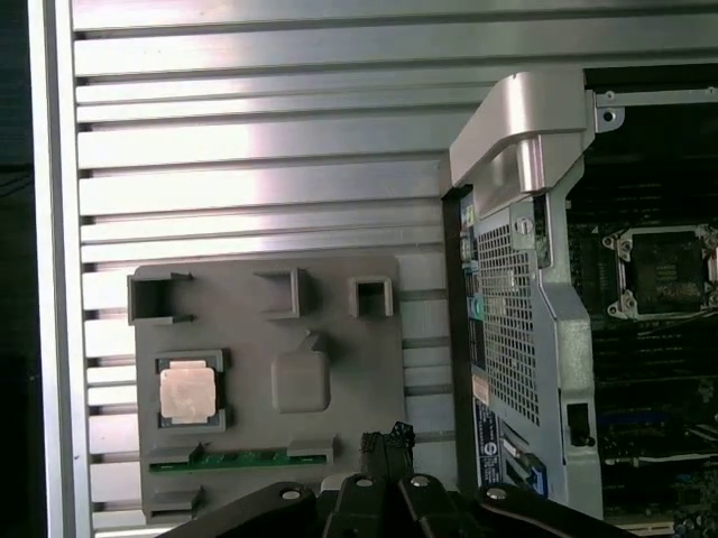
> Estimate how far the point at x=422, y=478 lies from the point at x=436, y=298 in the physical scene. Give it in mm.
266 millimetres
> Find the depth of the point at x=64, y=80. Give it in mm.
374 millimetres
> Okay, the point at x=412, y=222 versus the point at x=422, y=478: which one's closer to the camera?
The point at x=422, y=478
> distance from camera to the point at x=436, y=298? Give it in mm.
375 millimetres
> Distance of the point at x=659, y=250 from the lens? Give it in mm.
357 millimetres
